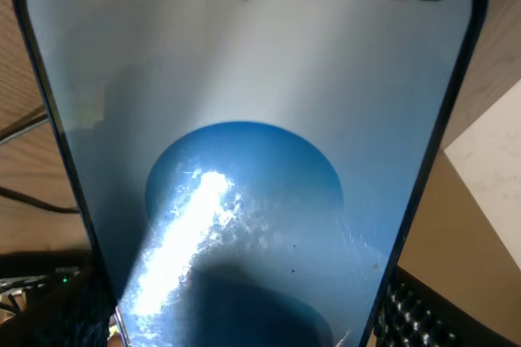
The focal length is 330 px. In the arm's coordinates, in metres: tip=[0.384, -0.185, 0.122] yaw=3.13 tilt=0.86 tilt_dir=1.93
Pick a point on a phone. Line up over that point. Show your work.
Phone: pixel (249, 98)
Going straight down, the gripper lands at: (243, 281)
Gap right in the picture ≈ 0.015 m
Gap up in the picture ≈ 0.043 m
Picture right, in the arm's axes = (cos(yaw), sin(yaw)) = (cos(3.13), sin(3.13)) = (-1.000, 0.012)
Picture up, in the arm's axes = (-sin(yaw), cos(yaw)) = (-0.012, -1.000)
Move = gap right × picture right + gap up × picture up = 0.015 × (-1.000, 0.012) + 0.043 × (-0.012, -1.000) = (-0.016, -0.043) m
Target = tip + move = (0.384, -0.185) + (-0.016, -0.043) = (0.368, -0.228) m
Length of the move = √((-0.016)² + (-0.043)²) = 0.046 m
Lined up already (within 0.02 m)? 0.046 ≥ 0.02, so no
